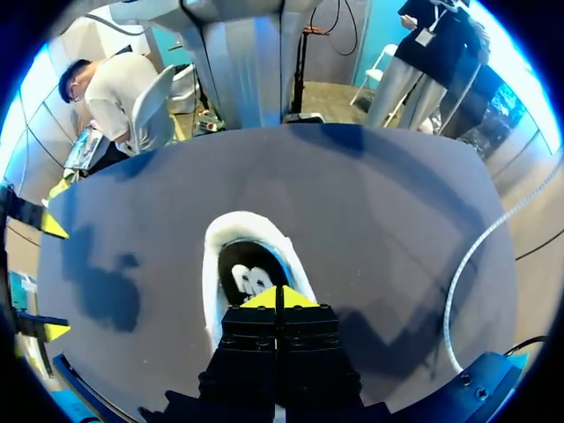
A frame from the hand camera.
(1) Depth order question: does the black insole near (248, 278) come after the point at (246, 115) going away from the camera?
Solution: No.
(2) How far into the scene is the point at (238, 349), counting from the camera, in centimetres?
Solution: 6.1 centimetres.
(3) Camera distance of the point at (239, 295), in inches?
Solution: 5.4 inches.
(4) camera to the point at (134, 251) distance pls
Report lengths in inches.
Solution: 9.0 inches.
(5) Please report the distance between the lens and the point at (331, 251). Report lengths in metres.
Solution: 0.233 metres.
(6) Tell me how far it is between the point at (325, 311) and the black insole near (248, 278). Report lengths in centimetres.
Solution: 6.9 centimetres.
